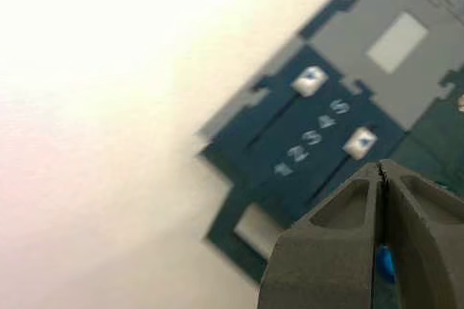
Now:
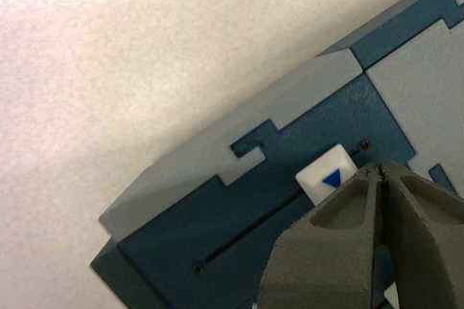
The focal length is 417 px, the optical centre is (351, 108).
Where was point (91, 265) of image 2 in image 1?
[199, 154]
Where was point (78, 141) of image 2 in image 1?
[174, 139]
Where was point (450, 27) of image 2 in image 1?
[344, 12]
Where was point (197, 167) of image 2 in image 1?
[237, 101]
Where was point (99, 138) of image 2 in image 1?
[185, 135]
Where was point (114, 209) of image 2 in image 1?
[204, 126]
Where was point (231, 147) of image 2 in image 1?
[251, 89]
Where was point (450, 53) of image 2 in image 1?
[348, 24]
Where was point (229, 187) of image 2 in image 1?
[254, 108]
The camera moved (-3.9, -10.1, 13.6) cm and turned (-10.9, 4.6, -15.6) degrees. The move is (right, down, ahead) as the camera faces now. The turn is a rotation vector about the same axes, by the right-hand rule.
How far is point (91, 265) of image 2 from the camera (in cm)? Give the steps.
In image 1: (199, 154)
Lens distortion: small
Corrected for the turn = (199, 154) rotated by (10.9, -4.6, 15.6) degrees = (163, 27)
Parallax in y = 27 - 265 = -238 px
Pixels from centre = 27 - 108 = -81 px
Depth = (focal length * move down - pixels from centre * move ahead) / parallax = (417 * (-10.1) - (-81) * 13.6) / (-238) = (-4211.7 - (-1101.6)) / (-238) = -3110.1 / (-238) = 13.1 cm
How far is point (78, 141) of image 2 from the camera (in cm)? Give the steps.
In image 1: (174, 139)
Lens distortion: small
Corrected for the turn = (174, 139) rotated by (10.9, -4.6, 15.6) degrees = (139, 4)
Parallax in y = 4 - 141 = -137 px
Pixels from centre = 4 - 108 = -104 px
Depth = (focal length * move down - pixels from centre * move ahead) / parallax = (417 * (-10.1) - (-104) * 13.6) / (-137) = (-4211.7 - (-1414.4)) / (-137) = -2797.3 / (-137) = 20.4 cm
